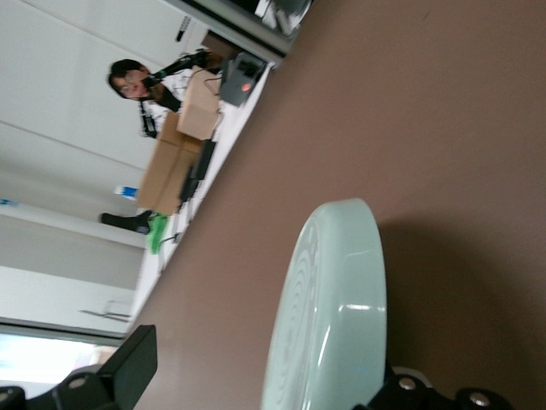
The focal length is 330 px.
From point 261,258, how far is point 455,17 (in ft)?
0.958

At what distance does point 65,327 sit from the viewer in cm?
115.0

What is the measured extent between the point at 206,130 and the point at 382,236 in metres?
0.847

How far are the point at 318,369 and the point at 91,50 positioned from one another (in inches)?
102.13

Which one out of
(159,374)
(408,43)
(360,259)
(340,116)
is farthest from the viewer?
(159,374)

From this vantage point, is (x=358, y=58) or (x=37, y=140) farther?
(x=37, y=140)

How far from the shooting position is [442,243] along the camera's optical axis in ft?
0.605

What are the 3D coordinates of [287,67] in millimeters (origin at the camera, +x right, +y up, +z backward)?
(19, 222, -520)

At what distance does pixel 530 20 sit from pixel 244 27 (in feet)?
1.370

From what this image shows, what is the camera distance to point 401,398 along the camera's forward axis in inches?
3.80

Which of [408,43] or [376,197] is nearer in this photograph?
[376,197]

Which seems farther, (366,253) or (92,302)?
(92,302)

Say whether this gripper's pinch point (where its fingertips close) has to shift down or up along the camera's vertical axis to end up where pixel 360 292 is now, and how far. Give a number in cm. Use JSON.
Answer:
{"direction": "up", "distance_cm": 3.1}

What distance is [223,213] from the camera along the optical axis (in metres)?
0.593

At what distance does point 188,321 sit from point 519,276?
1.749 feet

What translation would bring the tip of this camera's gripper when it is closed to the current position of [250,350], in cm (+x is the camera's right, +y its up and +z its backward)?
(-1.6, -8.8, -18.4)

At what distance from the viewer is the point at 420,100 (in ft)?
0.772

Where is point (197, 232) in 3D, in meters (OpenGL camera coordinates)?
(-0.170, -0.052, -0.721)

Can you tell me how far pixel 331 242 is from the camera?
0.144 meters

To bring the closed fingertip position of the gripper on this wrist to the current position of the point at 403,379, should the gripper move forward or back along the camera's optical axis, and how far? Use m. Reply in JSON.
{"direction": "back", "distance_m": 0.060}

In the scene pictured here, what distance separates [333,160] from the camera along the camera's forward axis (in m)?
0.318

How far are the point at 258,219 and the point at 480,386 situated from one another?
319mm

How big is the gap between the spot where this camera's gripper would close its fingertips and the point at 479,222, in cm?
12.8

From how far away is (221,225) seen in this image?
579 millimetres

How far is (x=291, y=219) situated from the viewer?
14.09 inches

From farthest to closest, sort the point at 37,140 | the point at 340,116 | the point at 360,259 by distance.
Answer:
the point at 37,140
the point at 340,116
the point at 360,259

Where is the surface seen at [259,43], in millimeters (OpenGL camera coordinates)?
(-26, 266, -531)
